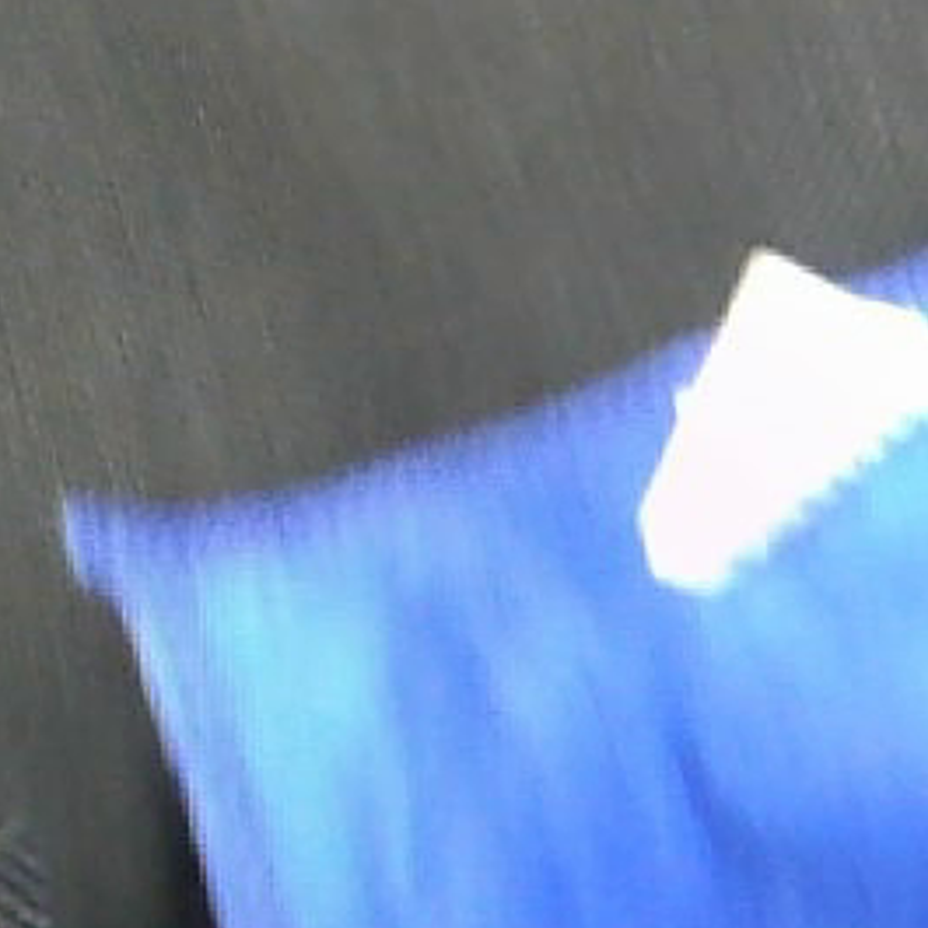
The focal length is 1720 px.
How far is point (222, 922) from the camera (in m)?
0.166
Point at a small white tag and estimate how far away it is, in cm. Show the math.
Position in the image: (786, 418)
Edge pixels: (683, 389), (854, 479)
Apparent span = √((854 - 683)² + (479 - 389)²) = 193 px
Physical span ≈ 2.1 cm
Depth = focal length × physical span / apparent span = 1720 × 2.1 / 193 = 18.7 cm
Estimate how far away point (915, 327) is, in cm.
18.7
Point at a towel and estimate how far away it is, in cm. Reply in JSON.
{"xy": [691, 894], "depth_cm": 16.4}
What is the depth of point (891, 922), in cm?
16.1
